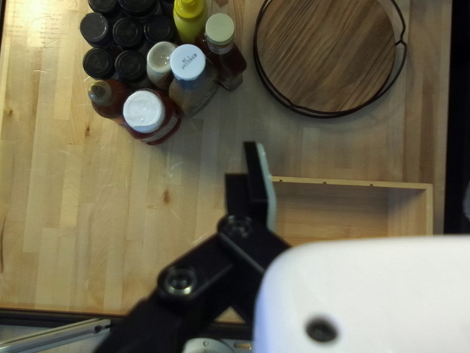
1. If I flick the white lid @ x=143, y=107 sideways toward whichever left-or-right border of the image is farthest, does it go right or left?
right
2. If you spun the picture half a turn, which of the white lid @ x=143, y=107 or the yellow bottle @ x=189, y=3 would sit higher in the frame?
the white lid
